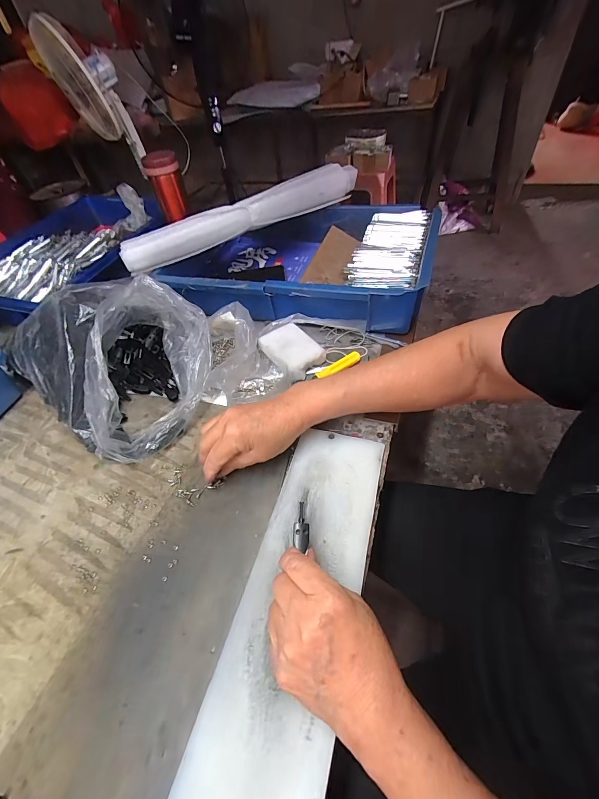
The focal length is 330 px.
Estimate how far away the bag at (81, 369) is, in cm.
44.0
